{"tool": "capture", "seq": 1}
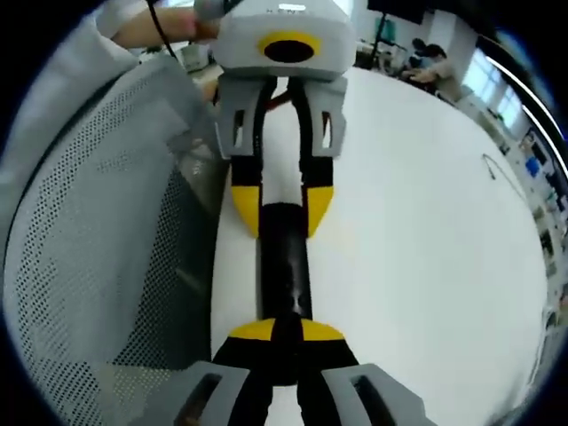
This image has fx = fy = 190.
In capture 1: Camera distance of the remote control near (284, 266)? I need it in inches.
approx. 5.7 inches
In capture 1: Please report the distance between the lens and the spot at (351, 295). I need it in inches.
approx. 5.8 inches
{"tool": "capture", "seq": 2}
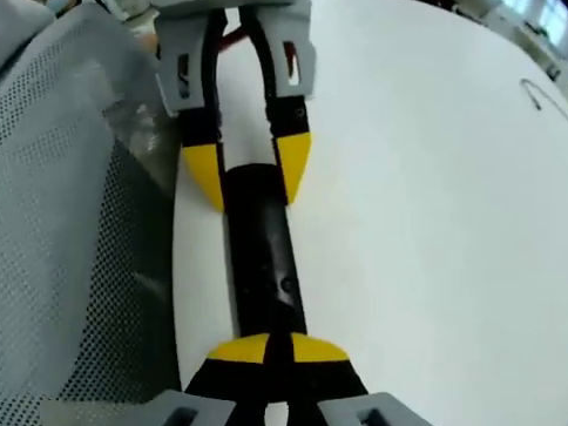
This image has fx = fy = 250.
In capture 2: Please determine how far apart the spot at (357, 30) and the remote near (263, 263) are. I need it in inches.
approx. 14.9 inches
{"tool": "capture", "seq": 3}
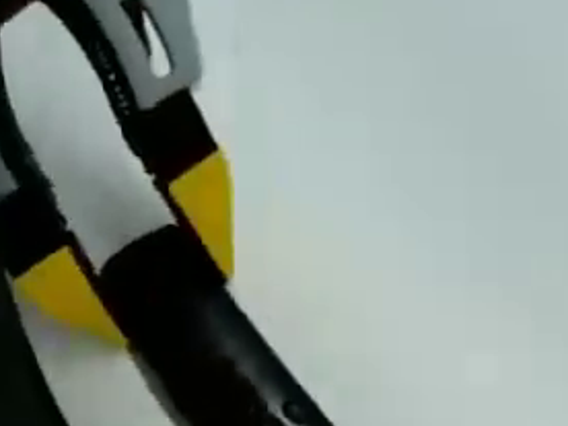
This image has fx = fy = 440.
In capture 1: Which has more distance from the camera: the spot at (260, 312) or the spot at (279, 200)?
the spot at (279, 200)
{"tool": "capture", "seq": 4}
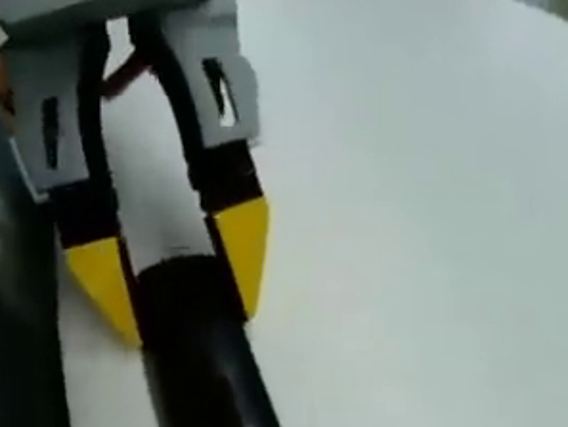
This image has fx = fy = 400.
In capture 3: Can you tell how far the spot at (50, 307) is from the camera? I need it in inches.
approx. 5.0 inches
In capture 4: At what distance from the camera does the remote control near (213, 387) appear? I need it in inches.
approx. 5.4 inches
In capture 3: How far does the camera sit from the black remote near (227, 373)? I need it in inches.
approx. 5.3 inches
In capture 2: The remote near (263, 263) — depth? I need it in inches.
approx. 5.7 inches
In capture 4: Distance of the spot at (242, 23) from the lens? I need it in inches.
approx. 15.9 inches
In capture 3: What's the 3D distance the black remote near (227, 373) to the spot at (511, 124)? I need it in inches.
approx. 7.7 inches
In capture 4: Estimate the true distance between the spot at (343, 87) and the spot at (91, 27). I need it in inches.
approx. 8.7 inches
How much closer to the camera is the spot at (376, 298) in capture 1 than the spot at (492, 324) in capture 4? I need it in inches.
1.4 inches
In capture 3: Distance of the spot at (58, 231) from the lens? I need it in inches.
approx. 4.9 inches
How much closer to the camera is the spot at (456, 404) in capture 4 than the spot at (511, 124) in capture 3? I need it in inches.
2.6 inches
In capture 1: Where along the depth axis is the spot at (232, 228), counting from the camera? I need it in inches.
approx. 6.7 inches
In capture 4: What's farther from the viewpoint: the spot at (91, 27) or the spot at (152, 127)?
the spot at (152, 127)
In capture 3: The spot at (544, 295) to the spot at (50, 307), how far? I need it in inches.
approx. 7.6 inches
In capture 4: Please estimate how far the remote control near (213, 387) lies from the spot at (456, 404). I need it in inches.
approx. 4.2 inches
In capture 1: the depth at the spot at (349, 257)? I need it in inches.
approx. 6.4 inches
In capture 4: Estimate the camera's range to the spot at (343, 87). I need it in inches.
approx. 12.5 inches
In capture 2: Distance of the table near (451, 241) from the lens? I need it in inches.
approx. 6.4 inches
